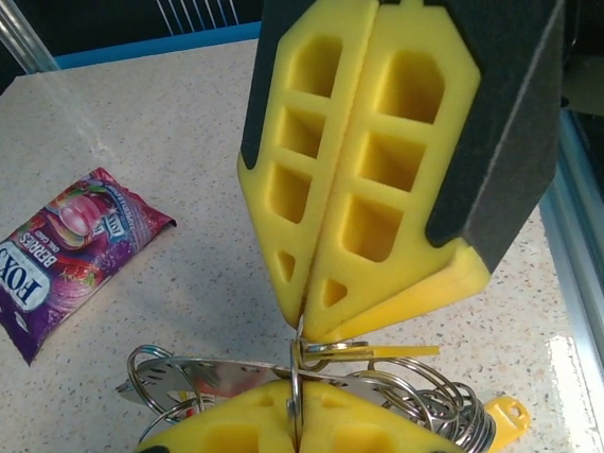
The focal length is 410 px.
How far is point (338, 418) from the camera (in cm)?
7.4
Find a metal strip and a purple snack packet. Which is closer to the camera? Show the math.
Metal strip: pixel (2, 21), depth ≈ 63.5 cm
Purple snack packet: pixel (52, 264), depth ≈ 34.8 cm
Compare the depths: 34.8 < 63.5
Answer: purple snack packet
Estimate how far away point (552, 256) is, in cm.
28.8
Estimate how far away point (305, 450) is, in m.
0.064
